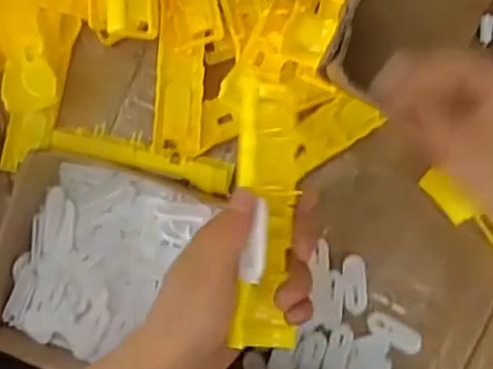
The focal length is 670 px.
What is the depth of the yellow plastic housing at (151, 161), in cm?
61.5
